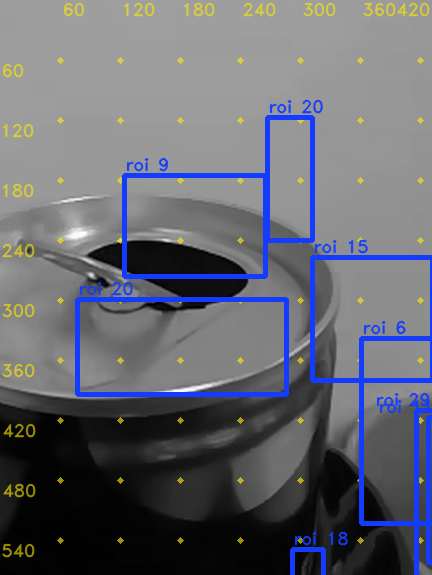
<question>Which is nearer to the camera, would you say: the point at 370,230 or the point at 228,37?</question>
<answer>The point at 228,37 sits closer.</answer>
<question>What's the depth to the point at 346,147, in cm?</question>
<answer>Maybe 30.1 centimeters.</answer>
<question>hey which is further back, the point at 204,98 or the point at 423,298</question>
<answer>The point at 423,298 is deeper.</answer>
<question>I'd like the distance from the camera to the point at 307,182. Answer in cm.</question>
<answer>Estimated at 29.8 centimeters.</answer>
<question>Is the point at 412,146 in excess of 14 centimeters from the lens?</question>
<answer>Yes</answer>
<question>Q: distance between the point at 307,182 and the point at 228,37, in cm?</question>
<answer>roughly 7.2 centimeters</answer>
